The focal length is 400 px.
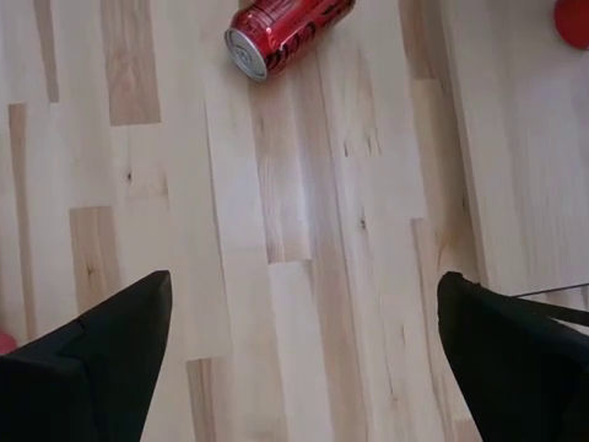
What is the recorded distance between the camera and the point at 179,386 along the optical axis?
0.355m

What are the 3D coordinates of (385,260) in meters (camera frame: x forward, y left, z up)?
(0.411, -0.092, -0.041)

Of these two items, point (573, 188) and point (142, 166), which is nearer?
point (142, 166)

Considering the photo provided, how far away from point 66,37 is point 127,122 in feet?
0.314

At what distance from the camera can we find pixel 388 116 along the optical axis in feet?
1.394

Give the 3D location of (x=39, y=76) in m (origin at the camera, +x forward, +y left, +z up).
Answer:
(0.347, 0.233, 0.132)

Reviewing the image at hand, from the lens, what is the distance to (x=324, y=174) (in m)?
0.404

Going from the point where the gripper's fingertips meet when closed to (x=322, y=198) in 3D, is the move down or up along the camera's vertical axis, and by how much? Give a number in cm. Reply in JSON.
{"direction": "up", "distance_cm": 4.2}

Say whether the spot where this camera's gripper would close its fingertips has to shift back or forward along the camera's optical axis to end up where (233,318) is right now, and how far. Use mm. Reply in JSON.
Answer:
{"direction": "forward", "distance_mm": 262}

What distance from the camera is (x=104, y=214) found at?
352mm

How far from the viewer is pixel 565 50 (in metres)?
0.429

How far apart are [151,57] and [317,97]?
0.167 metres

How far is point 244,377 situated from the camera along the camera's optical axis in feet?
1.210

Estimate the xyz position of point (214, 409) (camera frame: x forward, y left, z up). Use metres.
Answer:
(0.360, 0.074, -0.173)

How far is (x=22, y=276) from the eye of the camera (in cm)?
33.2

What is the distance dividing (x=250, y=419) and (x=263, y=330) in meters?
0.082

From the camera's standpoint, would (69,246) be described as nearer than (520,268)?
Yes

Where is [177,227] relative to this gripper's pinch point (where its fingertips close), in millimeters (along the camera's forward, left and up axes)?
(257, 114, 13)

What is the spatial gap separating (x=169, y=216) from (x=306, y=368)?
0.195 meters

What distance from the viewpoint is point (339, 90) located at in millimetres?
415

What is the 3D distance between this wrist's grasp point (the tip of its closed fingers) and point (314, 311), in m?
0.289

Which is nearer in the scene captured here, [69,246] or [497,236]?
[69,246]

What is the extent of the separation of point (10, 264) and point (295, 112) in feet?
0.977

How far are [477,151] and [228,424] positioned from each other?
13.79 inches

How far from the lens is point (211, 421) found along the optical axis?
35.9cm
